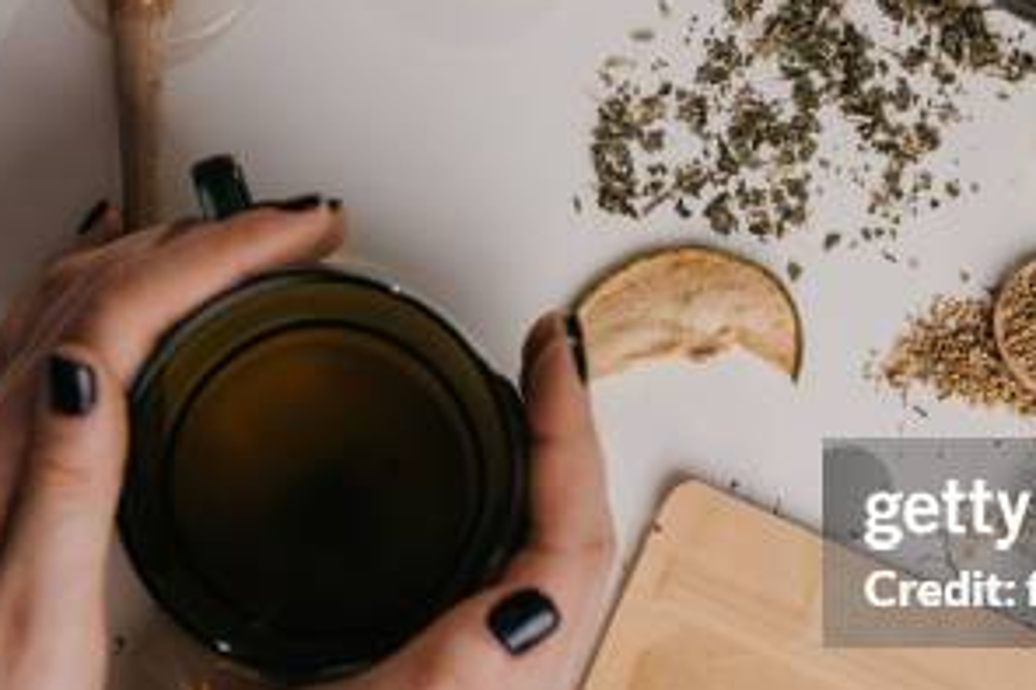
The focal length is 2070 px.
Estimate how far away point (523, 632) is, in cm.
47.6
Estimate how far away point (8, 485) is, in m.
0.485
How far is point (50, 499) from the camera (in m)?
0.469
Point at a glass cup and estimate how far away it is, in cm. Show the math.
Pixel: (316, 467)
Edge pixels: (232, 162), (341, 674)
Span in pixels = sqrt((341 - 232)^2 + (674 - 162)^2) = 523 px
Real span ≈ 12.7 cm
Depth = focal length * real span / span in pixels = 2070 * 12.7 / 523 = 50.3 cm
